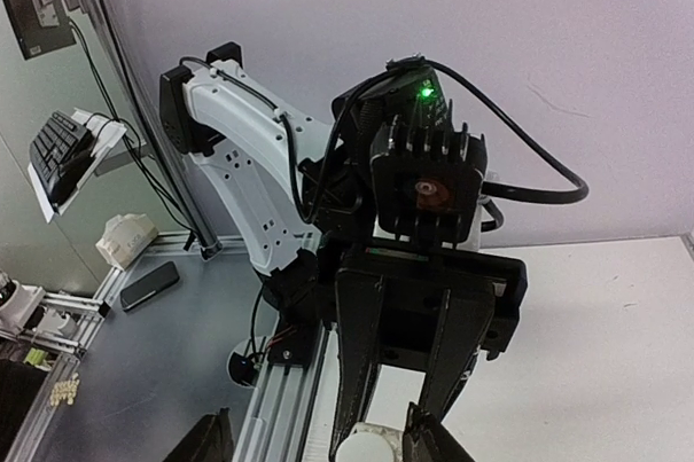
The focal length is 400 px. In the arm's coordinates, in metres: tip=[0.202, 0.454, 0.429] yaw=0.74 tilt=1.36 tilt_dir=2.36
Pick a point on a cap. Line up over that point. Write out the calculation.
Cap: pixel (367, 460)
Where the gripper would land: below the image
Gap right in the image: about 0.008 m
Gap up in the image: about -0.007 m (measured in the arm's xy plane; from this camera angle, the point appears above the landing spot)
Image right, in the arm's axes = (cos(yaw), sin(yaw)) = (cos(0.74), sin(0.74)) = (0.738, 0.674)
Image up, in the arm's axes = (-sin(yaw), cos(yaw)) = (-0.674, 0.738)
Move = gap right * image right + gap up * image up = 0.008 * (0.738, 0.674) + (-0.007) * (-0.674, 0.738) = (0.011, 0.000) m
New position = tip + move = (0.202, 0.454) + (0.011, 0.000) = (0.213, 0.454) m
Distance to move = sqrt(0.011^2 + 0.000^2) = 0.011 m
Lined up before the move (within 0.02 m)? 0.011 < 0.02, so yes
